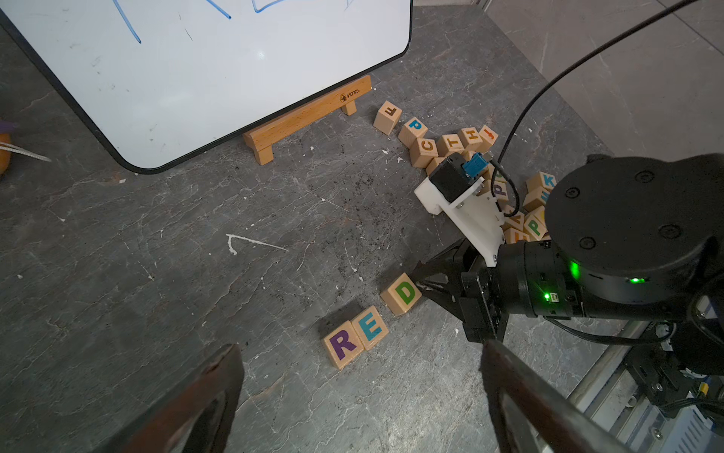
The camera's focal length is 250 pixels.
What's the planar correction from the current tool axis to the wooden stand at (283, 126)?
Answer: Left 0.091 m, up 0.043 m
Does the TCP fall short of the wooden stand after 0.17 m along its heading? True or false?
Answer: True
